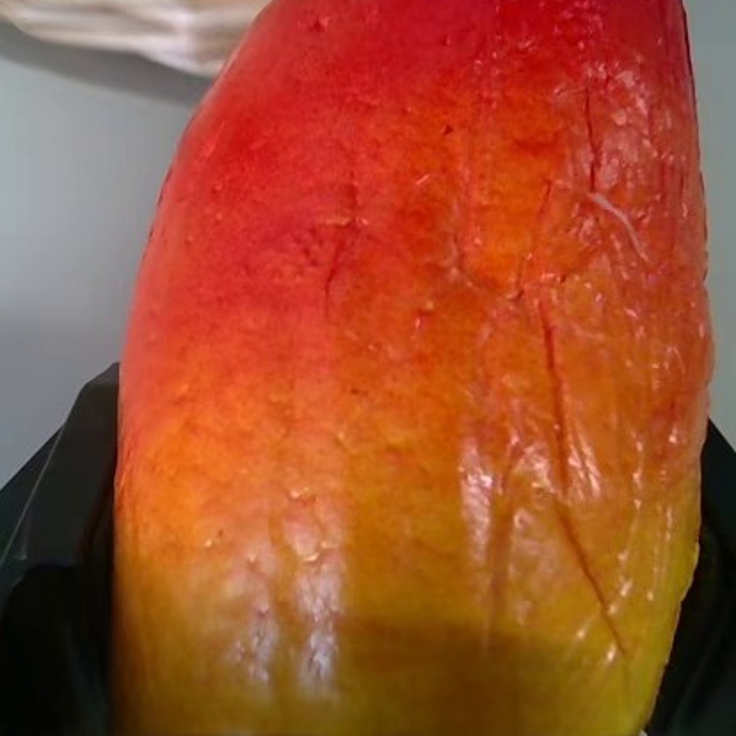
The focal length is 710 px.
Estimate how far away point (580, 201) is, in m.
0.056
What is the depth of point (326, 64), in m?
0.062
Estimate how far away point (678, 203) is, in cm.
6.0
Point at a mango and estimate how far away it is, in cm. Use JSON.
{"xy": [422, 336], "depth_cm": 5.4}
